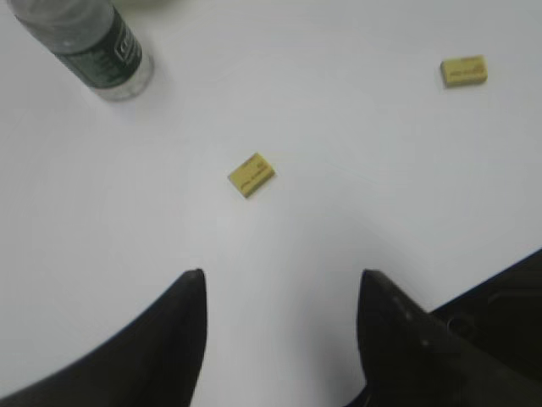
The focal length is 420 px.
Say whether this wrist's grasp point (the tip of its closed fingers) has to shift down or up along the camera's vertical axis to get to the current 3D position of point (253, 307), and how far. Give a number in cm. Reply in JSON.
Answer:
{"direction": "down", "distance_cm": 5.2}

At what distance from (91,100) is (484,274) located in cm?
34.8

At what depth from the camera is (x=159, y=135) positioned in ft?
1.169

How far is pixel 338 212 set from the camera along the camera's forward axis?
1.050ft

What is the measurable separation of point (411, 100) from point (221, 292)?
21.6 cm

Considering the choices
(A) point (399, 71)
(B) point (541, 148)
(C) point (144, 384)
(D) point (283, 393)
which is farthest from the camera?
(A) point (399, 71)

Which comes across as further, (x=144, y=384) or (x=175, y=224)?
(x=175, y=224)

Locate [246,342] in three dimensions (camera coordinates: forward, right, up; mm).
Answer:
(299, -17, -110)

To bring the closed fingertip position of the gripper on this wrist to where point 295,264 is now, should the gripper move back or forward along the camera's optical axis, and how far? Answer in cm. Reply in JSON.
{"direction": "forward", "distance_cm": 19.2}

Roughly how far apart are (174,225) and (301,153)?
11.6 cm

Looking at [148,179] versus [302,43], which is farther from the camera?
[302,43]

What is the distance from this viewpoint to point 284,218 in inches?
12.72

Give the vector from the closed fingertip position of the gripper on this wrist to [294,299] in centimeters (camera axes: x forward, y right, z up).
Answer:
(18.4, 1.4, -4.6)

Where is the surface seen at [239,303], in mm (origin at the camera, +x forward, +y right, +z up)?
(307, -24, -85)

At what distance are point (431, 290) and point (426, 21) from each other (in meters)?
0.229

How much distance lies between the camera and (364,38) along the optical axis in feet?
1.202

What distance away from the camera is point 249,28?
38.2cm

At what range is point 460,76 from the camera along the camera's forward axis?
0.335 m

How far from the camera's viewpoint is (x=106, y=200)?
0.343 metres

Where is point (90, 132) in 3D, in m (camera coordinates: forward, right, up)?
(0.363, -0.157, 0.048)

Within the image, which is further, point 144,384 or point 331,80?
point 331,80

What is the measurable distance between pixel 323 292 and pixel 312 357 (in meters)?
0.045

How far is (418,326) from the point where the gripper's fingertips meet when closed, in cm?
4.4

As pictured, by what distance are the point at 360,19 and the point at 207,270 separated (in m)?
0.253

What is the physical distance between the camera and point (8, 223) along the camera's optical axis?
0.345 m

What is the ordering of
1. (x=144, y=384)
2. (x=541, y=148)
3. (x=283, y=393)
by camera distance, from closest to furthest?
(x=144, y=384) → (x=283, y=393) → (x=541, y=148)

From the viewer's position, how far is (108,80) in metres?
0.340
